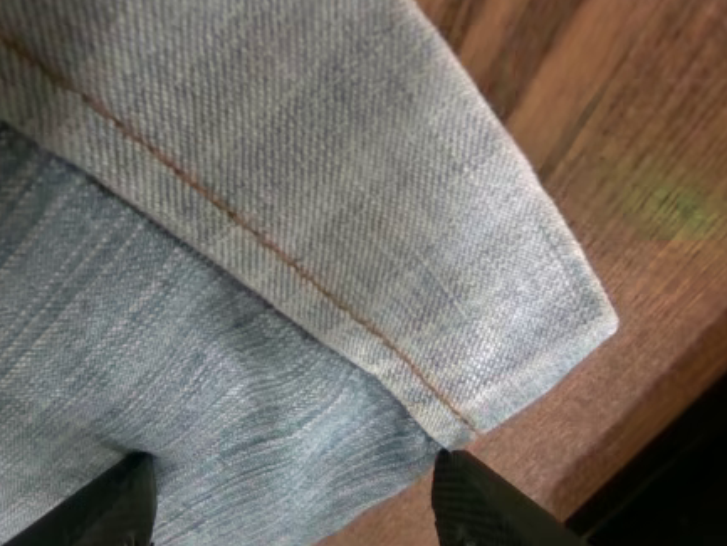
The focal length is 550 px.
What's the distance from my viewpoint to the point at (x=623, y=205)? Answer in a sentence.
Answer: The picture puts the point at (x=623, y=205) at a depth of 8.5 cm.
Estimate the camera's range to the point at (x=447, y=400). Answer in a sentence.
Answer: From the viewpoint of this photo, the point at (x=447, y=400) is 9.7 cm away.
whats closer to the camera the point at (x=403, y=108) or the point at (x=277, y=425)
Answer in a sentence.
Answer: Between the point at (x=403, y=108) and the point at (x=277, y=425), the one more in the foreground is the point at (x=403, y=108).
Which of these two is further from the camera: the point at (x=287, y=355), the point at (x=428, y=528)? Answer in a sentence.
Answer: Between the point at (x=428, y=528) and the point at (x=287, y=355), the one that lies farther from the camera is the point at (x=428, y=528).
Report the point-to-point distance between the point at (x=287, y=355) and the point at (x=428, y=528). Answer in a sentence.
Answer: The distance from the point at (x=287, y=355) to the point at (x=428, y=528) is 8.5 cm.
